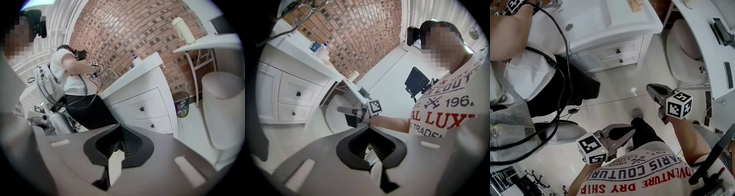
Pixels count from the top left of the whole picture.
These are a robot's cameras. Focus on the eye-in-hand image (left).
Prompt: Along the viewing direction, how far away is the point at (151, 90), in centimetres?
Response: Somewhere near 30.8 cm.

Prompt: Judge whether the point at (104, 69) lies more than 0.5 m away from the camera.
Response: yes

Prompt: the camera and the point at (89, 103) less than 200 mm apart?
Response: no

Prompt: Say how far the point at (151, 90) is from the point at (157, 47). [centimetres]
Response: Around 59.5 cm, point to point.

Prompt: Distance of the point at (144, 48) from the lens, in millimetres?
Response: That's 543 mm.

